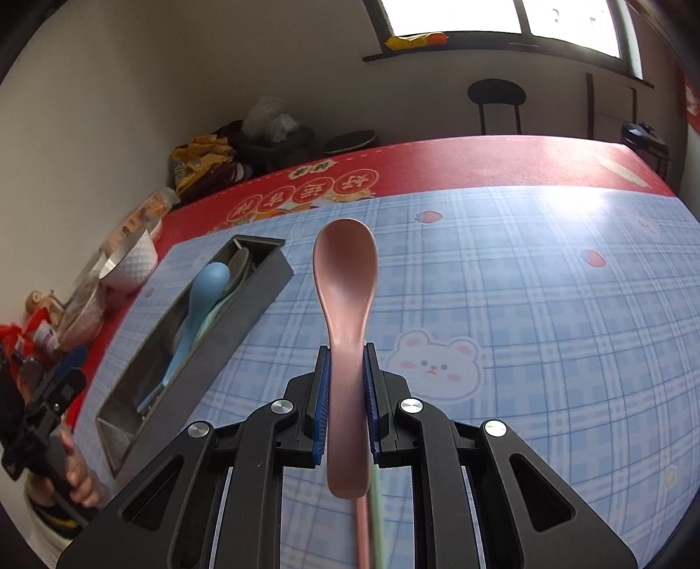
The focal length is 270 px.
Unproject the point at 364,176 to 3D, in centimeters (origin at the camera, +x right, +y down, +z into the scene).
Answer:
(3.1, -17.7, 39.1)

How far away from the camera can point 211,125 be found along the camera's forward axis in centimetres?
102.0

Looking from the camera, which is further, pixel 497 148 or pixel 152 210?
pixel 152 210

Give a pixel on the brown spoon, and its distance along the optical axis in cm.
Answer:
(346,302), 13.7 cm

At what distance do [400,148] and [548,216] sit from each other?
0.300 m

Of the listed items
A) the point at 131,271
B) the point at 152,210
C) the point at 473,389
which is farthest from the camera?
the point at 152,210

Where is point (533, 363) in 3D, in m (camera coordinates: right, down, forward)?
(0.126, 0.048, 0.143)

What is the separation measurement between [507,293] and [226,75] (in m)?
1.433

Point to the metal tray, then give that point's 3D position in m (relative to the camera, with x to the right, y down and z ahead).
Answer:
(263,298), at (-0.077, 0.006, 0.250)

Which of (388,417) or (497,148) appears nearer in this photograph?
(388,417)

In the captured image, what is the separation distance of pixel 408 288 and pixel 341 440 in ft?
0.498

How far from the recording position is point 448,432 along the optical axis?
6.5cm

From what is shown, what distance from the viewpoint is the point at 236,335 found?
230 millimetres

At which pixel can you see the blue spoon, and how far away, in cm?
[206, 289], 25.1 cm

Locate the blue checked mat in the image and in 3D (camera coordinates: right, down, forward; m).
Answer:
(525, 307), at (0.136, 0.012, 0.171)

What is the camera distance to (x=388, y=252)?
258mm

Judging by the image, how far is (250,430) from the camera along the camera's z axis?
0.214 ft

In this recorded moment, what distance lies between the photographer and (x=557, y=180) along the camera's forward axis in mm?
252

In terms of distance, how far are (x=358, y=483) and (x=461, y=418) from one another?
0.085 m

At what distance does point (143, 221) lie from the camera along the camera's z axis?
0.634 meters

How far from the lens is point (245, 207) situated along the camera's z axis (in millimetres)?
463
